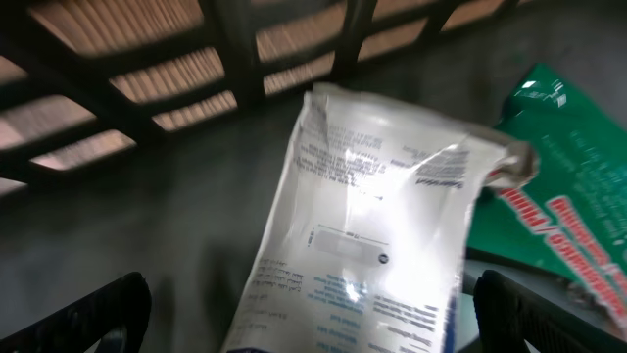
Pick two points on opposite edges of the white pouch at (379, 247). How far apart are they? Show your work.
Real size ≈ 6.2 cm
Opposite edges: (270, 212), (457, 273)
Size in pixels = sqrt((457 - 270)^2 + (273 - 212)^2) = 197 px
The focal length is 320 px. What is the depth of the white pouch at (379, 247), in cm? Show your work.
Depth = focal length * real size / size in pixels = 320 * 6.2 / 197 = 10.1 cm
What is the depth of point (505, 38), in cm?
14.4
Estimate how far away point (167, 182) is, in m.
0.122
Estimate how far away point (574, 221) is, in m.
0.121
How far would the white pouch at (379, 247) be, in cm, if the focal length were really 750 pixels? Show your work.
Depth = focal length * real size / size in pixels = 750 * 6.2 / 197 = 23.6 cm
